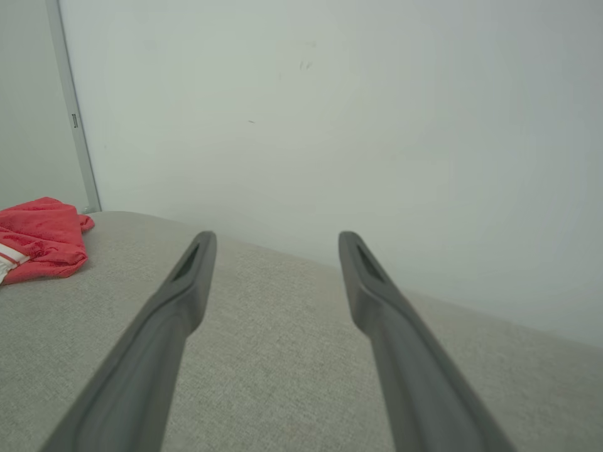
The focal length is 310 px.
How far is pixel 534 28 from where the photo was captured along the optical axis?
0.360 meters

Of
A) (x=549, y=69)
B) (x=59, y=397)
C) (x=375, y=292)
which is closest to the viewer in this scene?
(x=375, y=292)

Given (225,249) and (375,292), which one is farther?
(225,249)

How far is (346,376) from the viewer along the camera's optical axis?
23.4cm

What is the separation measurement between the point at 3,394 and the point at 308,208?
1.542 ft

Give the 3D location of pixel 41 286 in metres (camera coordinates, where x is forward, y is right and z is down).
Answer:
(0.309, -0.288, 0.068)

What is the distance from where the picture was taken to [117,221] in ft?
1.692

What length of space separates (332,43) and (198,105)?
306 mm

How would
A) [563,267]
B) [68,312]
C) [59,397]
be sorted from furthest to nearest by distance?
[563,267] > [68,312] > [59,397]

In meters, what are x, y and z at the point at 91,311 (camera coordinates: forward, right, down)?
(0.278, -0.205, 0.083)

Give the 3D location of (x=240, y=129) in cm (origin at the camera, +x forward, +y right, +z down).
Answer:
(59.0, -12.1, -19.0)

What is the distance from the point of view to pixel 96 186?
2.998 ft

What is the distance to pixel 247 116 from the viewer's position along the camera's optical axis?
0.572 meters

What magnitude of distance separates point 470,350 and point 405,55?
37.4 cm

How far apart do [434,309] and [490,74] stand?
29.9 cm

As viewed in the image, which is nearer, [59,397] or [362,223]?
[59,397]

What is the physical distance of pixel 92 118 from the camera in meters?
0.806

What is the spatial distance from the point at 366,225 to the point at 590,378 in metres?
0.330

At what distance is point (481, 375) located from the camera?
0.248 m

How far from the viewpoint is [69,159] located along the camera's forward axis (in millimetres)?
830

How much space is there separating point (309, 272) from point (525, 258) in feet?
0.995

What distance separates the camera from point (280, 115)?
541 mm

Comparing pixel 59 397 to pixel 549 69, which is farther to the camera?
pixel 549 69
